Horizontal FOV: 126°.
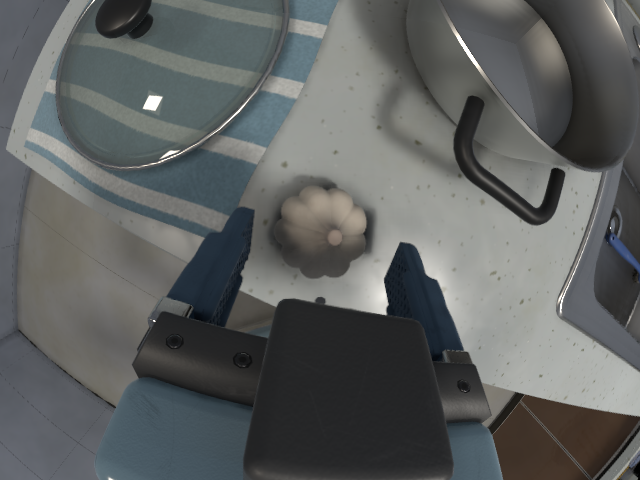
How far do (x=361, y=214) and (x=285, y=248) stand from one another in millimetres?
47

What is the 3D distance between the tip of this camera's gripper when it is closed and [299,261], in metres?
0.016

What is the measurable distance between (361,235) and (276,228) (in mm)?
49

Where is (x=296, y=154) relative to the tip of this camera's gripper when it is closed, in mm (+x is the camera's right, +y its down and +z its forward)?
(-17, -59, 23)

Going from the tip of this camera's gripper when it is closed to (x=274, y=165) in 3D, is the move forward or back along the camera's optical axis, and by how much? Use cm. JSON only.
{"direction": "forward", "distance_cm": 2.3}

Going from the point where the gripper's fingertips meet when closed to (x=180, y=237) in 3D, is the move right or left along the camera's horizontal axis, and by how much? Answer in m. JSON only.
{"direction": "left", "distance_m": 0.099}

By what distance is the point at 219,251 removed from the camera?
0.111m

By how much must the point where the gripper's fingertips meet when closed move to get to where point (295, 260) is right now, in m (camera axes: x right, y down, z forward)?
(-0.015, 0.008, 0.001)

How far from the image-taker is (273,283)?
0.638 feet

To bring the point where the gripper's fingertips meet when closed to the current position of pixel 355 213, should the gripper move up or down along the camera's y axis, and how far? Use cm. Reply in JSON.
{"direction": "up", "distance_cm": 1.8}

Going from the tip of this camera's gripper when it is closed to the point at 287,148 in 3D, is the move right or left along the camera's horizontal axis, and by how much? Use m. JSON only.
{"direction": "left", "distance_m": 0.023}

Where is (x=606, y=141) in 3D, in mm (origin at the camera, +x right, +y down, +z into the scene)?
(215, -74, 132)

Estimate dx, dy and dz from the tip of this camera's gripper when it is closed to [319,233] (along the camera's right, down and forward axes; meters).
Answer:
(-0.002, -0.007, -0.010)

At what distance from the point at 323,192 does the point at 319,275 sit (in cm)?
4.7

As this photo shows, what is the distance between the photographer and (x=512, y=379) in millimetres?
221

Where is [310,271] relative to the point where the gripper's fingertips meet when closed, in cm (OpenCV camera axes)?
(-0.7, 1.4, 0.3)

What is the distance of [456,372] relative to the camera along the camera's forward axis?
7.2cm

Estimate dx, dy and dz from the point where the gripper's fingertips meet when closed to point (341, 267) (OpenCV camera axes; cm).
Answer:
(1.0, 1.2, 0.5)

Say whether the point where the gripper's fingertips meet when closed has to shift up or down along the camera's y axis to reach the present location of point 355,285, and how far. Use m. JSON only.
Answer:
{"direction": "down", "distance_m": 0.028}

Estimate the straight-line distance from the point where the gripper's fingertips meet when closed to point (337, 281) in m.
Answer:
0.046
